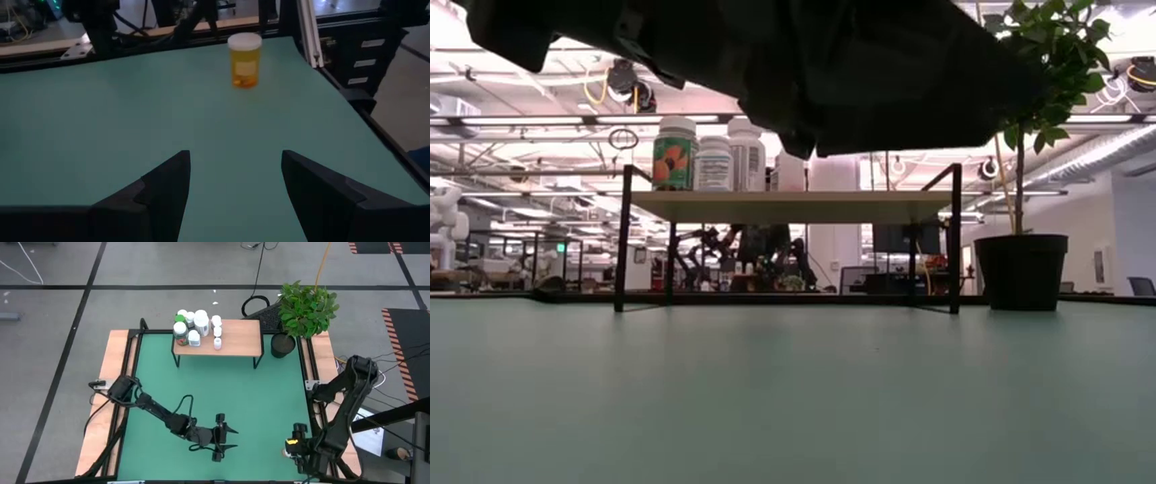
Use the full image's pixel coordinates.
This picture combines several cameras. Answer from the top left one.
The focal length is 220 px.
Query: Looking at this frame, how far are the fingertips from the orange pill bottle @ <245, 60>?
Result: 0.204 m.
